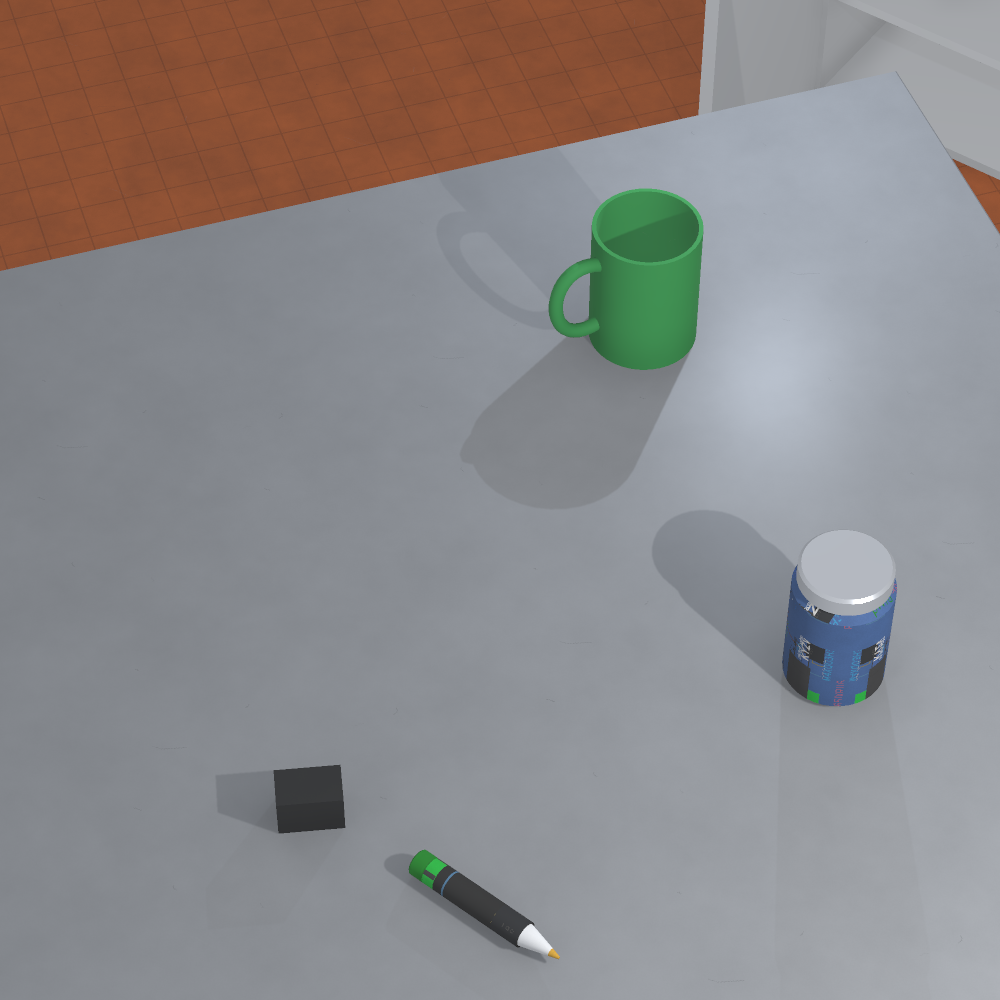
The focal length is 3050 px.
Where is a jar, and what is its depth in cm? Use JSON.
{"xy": [839, 618], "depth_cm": 186.5}
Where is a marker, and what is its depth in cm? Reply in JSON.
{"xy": [478, 903], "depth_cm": 181.3}
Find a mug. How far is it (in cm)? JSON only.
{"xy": [638, 280], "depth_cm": 206.3}
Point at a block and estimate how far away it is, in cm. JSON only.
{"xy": [309, 799], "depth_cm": 184.8}
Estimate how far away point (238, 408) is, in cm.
210.3
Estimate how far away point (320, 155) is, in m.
3.19
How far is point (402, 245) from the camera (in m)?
2.21
